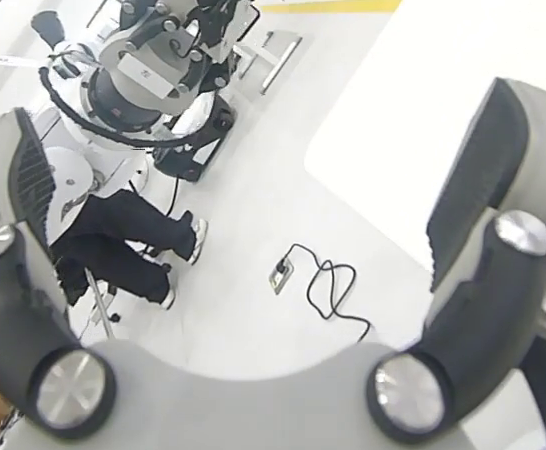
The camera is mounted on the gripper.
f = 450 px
- How far is the surface at <358, 9> from me, looking through this camera? Measure in m. Round it.
= 2.38
- Which of the surface at <311, 326> and the surface at <352, 138> is the camera farther from?
= surface at <311, 326>
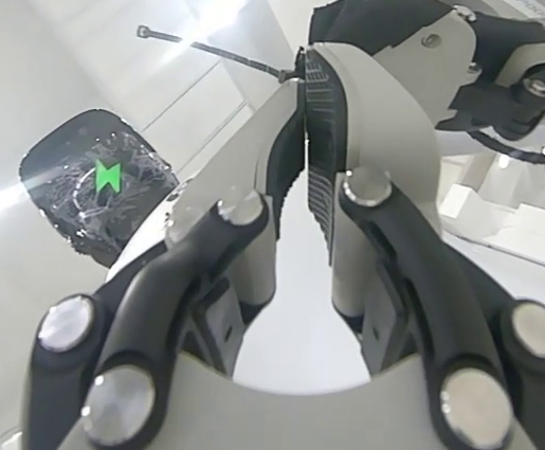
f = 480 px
- How far is the surface at <454, 311> from me, looking through this camera? Measure in m. Round it.
= 0.07
- Which of the surface at <375, 334> and the surface at <457, 297> is the camera farther from?
= surface at <375, 334>
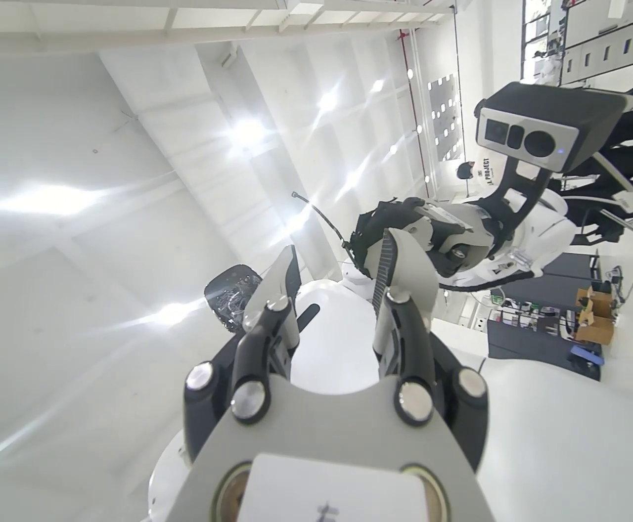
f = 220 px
- How far is the surface at <264, 78> from me, looking through this camera? Measure in m. Round it.
= 4.91
- Which of the surface at <321, 70> and the surface at <429, 95> is the camera farther from?
= surface at <429, 95>
